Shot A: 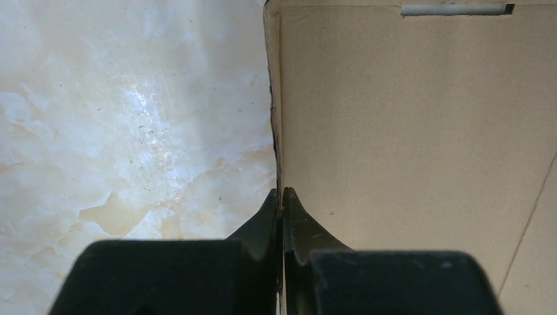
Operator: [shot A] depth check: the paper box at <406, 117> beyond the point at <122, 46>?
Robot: yes
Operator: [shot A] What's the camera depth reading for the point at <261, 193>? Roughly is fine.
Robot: The depth is 18 cm.
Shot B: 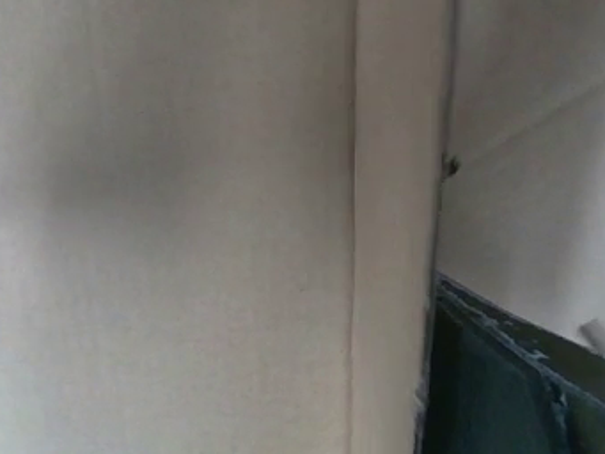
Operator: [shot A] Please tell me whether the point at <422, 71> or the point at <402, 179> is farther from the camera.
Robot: I'd go with the point at <402, 179>.
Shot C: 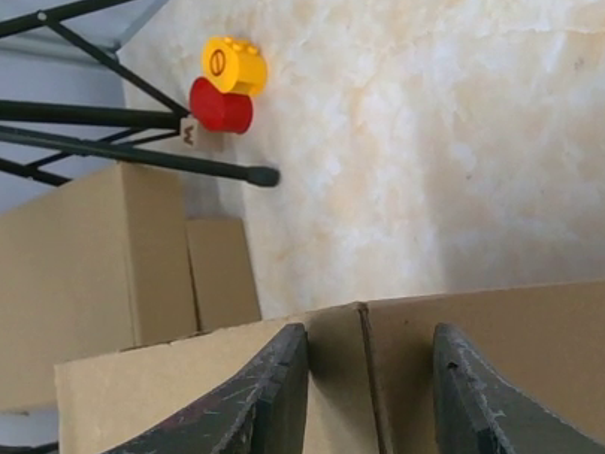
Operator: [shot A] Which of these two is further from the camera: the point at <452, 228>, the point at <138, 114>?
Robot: I'd go with the point at <452, 228>.
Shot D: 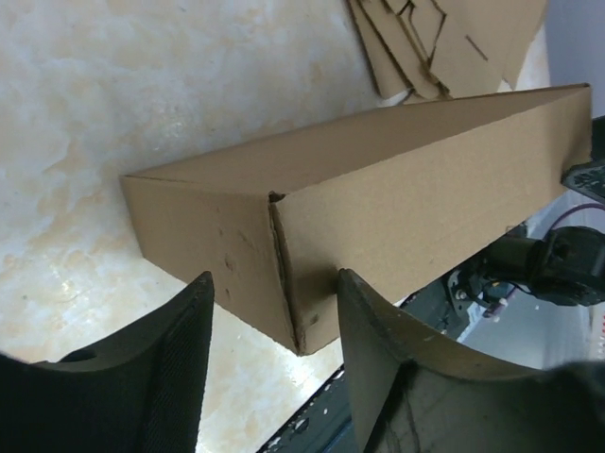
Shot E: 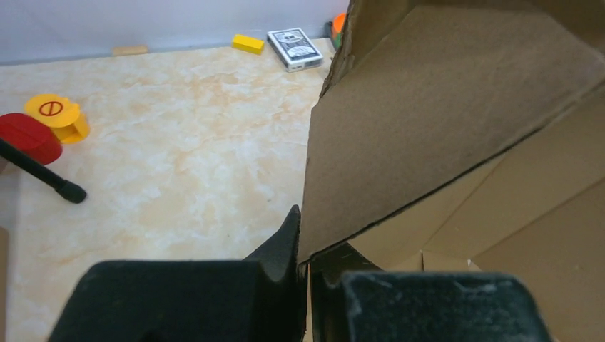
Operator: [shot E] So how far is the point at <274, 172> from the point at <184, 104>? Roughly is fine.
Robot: Estimated: 17 cm.
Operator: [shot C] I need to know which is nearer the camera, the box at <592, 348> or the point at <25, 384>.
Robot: The box at <592, 348>, I think.
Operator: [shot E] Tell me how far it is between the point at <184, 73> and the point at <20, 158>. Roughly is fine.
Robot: That's roughly 25 cm.
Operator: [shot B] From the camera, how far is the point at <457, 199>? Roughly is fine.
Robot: Approximately 16 cm.
